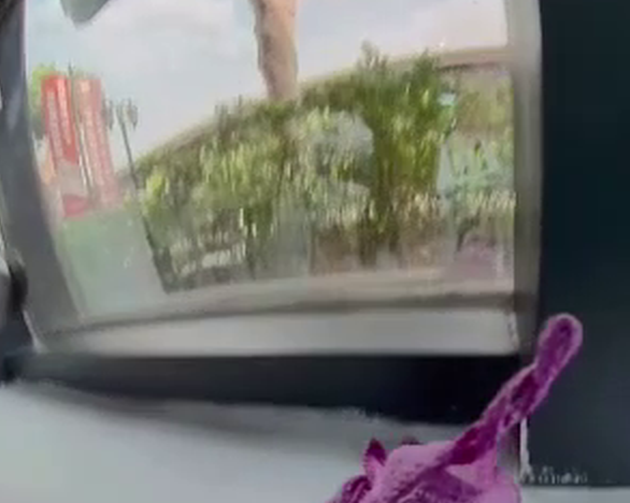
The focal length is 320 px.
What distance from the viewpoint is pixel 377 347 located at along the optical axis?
0.608ft

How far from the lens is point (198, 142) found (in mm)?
331

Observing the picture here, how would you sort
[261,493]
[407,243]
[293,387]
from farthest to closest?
[407,243]
[293,387]
[261,493]

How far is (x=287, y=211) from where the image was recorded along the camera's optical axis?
0.297m

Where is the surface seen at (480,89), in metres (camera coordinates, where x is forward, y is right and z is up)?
(0.204, 0.102, 0.117)

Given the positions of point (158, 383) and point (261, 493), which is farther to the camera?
point (158, 383)

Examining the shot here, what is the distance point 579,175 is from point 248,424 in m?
0.247

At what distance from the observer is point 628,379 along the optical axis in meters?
0.074

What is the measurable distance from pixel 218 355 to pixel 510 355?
0.201m

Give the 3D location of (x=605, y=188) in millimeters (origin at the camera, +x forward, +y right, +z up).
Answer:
(74, 81, 25)

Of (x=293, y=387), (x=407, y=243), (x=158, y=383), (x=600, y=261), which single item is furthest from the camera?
(x=158, y=383)

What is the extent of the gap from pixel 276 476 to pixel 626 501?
7.73 inches

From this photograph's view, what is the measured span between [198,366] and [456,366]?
0.652 feet

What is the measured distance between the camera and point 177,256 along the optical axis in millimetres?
376

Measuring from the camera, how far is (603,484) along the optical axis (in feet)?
0.266

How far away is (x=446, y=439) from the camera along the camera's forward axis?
0.155m

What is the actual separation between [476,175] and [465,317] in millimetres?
101

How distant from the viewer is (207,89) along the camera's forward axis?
31.9 centimetres

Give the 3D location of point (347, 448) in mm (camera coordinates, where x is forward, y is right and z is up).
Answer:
(173, 15, -117)

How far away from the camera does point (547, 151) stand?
0.082 meters

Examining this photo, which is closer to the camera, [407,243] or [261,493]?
[261,493]

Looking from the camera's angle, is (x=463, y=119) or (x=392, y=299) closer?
(x=463, y=119)

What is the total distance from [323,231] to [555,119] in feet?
0.703
